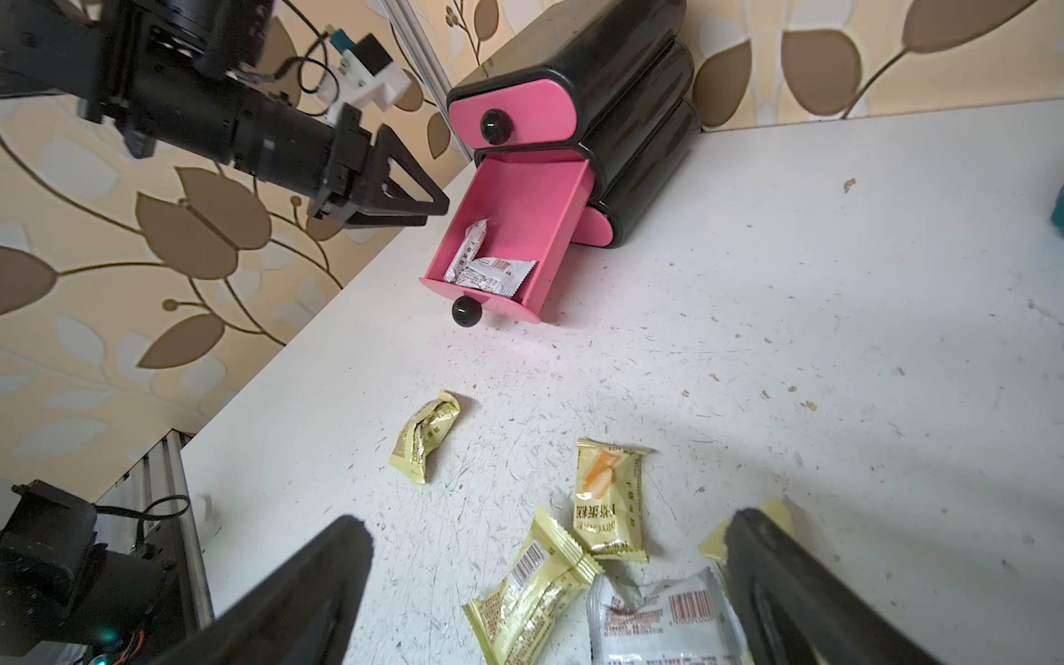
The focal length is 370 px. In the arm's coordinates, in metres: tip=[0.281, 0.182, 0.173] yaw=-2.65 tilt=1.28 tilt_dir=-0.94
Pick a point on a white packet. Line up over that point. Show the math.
White packet: at (678, 622)
Where the gripper would land: (654, 634)
Offset right in the image: about 0.013 m
Offset up in the image: about 0.005 m
Image right, in the arm's axes = (cos(yaw), sin(yaw)) = (cos(-2.65), sin(-2.65)) = (-0.882, -0.472)
Image up, in the arm's axes = (-sin(yaw), cos(yaw)) = (0.472, -0.882)
Move = offset right * image right + offset up * image up = 0.013 * (-0.882, -0.472) + 0.005 * (0.472, -0.882) = (-0.009, -0.011) m
Goal = tip + move = (0.281, 0.182) + (-0.009, -0.011) = (0.272, 0.171) m
Distance to move = sqrt((-0.009)^2 + (-0.011)^2) = 0.014 m
Lined up before moving (within 0.02 m)? 0.014 < 0.02, so yes
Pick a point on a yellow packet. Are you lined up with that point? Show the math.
Yellow packet: at (426, 428)
Where the gripper would land: (654, 634)
Offset right in the image: about -0.175 m
Offset up in the image: about 0.147 m
Image right, in the arm's axes = (cos(yaw), sin(yaw)) = (cos(-2.65), sin(-2.65)) = (-0.882, -0.472)
Image up, in the arm's axes = (-sin(yaw), cos(yaw)) = (0.472, -0.882)
Move = offset right * image right + offset up * image up = -0.175 * (-0.882, -0.472) + 0.147 * (0.472, -0.882) = (0.224, -0.047) m
Goal = tip + move = (0.281, 0.182) + (0.224, -0.047) = (0.505, 0.135) m
Distance to move = sqrt(0.224^2 + (-0.047)^2) = 0.229 m
Lined up (within 0.02 m)? 0.229 >= 0.02, so no
